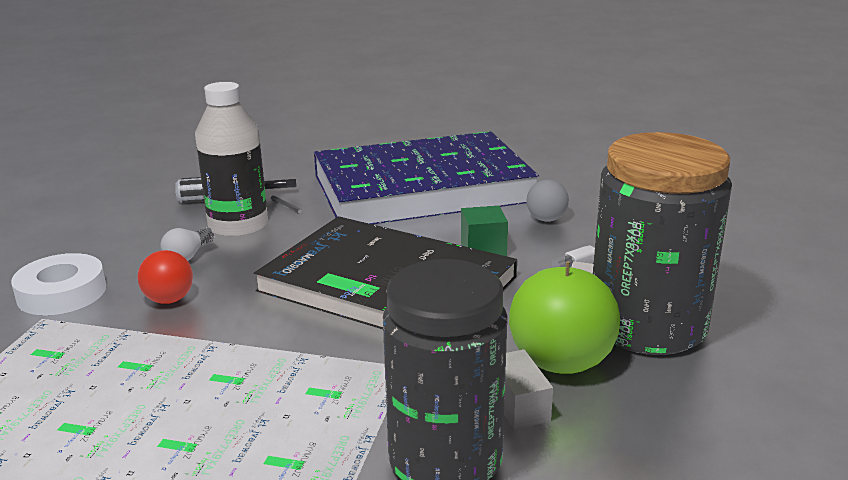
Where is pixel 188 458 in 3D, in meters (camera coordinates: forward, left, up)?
(0.532, 0.145, -0.134)

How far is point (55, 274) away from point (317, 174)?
30.3 cm

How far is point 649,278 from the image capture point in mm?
592

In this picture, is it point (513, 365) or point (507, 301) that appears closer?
point (513, 365)

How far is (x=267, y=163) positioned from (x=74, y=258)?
0.941 feet

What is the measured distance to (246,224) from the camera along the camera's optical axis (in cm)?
80.6

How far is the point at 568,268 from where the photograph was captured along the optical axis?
58.4cm

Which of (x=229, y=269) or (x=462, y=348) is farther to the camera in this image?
(x=229, y=269)

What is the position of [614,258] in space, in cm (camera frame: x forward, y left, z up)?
(60.4, -13.3, -1.3)

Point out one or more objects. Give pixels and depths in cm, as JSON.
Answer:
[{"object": "book", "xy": [422, 177], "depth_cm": 85.4}, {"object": "block", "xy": [526, 392], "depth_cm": 54.3}]

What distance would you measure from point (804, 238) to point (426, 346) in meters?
0.484

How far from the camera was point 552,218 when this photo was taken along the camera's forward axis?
812 mm

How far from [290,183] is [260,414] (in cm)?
35.9

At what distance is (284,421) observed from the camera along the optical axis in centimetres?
56.2

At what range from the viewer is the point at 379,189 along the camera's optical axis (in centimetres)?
82.9

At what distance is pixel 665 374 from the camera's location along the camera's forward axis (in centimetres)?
60.3

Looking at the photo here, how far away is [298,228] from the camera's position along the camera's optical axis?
2.689 feet
